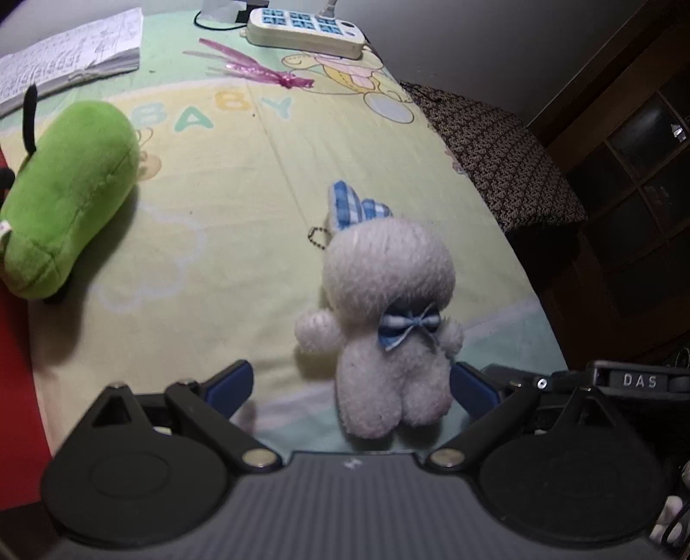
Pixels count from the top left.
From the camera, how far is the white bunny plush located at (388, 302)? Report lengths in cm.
Approximately 15.0 cm.
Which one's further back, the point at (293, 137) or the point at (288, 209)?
The point at (293, 137).
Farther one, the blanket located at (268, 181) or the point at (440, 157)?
The point at (440, 157).
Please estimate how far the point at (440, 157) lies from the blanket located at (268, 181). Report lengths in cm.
Approximately 20.3 cm.
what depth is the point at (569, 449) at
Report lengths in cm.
Approximately 5.4 cm.
